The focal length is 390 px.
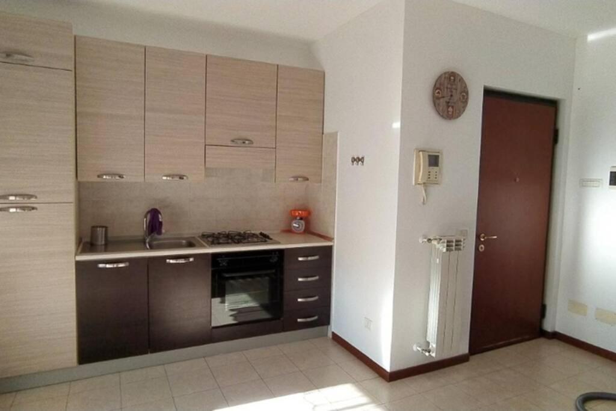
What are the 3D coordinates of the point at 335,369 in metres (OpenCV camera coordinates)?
(0.21, 1.23, 2.93)

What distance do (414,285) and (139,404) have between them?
1950mm

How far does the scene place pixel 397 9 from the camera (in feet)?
8.57

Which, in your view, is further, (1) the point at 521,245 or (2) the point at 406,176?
(1) the point at 521,245

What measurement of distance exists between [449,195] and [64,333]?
281 centimetres

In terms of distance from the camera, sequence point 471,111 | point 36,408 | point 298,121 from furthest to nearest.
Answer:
point 298,121 → point 471,111 → point 36,408

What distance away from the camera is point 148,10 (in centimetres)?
301

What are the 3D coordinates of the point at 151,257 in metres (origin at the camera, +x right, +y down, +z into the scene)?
(-1.13, 0.37, 2.81)

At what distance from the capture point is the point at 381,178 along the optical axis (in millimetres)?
2811

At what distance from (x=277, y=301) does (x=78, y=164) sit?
1.81 meters

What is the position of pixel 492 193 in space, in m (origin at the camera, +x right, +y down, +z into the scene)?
(1.50, -0.10, 3.16)

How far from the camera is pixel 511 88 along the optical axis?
3086mm

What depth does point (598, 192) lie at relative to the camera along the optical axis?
3.23 metres

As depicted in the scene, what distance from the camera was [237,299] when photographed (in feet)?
10.3

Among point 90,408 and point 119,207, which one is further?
point 119,207

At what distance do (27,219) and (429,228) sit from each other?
8.69ft

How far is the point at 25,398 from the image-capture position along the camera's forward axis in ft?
8.01

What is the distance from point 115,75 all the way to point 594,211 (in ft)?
12.9

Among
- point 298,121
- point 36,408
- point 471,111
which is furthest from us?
point 298,121

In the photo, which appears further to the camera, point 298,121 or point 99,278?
point 298,121

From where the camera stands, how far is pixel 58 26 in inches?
96.0

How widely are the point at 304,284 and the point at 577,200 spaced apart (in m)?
2.47

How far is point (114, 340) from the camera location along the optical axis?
8.96 feet
